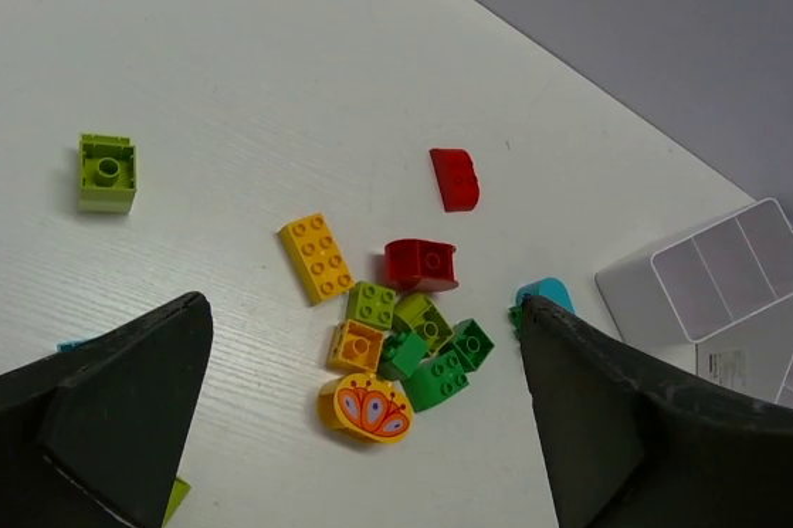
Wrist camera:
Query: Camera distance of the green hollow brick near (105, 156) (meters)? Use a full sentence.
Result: The green hollow brick near (105, 156) is at a depth of 0.349m.
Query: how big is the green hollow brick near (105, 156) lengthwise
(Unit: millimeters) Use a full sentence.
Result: The estimated length of the green hollow brick near (105, 156) is 50mm.
